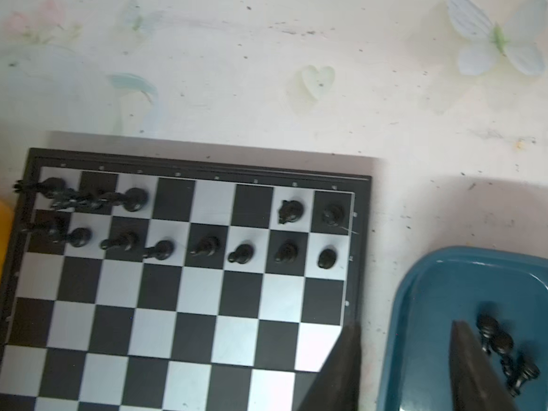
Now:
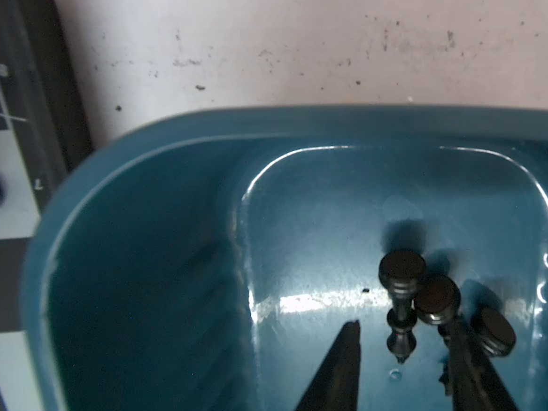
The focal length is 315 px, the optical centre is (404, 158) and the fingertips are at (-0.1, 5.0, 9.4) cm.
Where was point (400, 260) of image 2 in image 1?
[485, 319]
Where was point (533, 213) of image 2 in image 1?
out of view
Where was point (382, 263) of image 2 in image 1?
[477, 320]
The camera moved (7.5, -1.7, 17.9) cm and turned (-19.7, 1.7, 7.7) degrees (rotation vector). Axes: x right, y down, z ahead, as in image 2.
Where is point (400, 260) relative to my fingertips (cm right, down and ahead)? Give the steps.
Match in image 1: (485, 319)
Lens distortion: small
With the camera's turn undone = (485, 319) rotated by (19.7, -1.7, -7.7) degrees = (480, 188)
Disparity in x = 480 - 400 = 80 px
Pixels from centre = 480 - 404 = 76 px
Depth = (focal length · move right - pixels from centre · move ahead) / disparity = (315 · 7.5 - 76 · 17.9) / 80 = (2362.5 - 1360.4) / 80 = 1002.1 / 80 = 12.5 cm
Right of the camera ≈ -0.2 cm
Down from the camera ≈ 3.8 cm
From the fingertips = (right, down, depth) - fingertips = (-0.2, 3.8, 12.5) - (-0.1, 5.0, 9.4) = (-0.1, -1.2, 3.1) cm
If I closed now, would that point be between the fingertips? no
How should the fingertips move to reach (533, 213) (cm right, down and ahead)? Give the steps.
Match in image 1: out of view, so can't triangulate
Depth ≈ 13.4 cm
Right of the camera = (x - centre x) · depth / focal length = (533 - 404) · 13.4 / 315 = 5.5 cm
Down from the camera = (y - centre y) · depth / focal length = (213 - 158) · 13.4 / 315 = 2.3 cm
From the fingertips = (right, down, depth) - fingertips = (5.5, 2.3, 13.4) - (-0.1, 5.0, 9.4) = (5.6, -2.7, 4.0) cm
If I closed now, would that point be between the fingertips? no
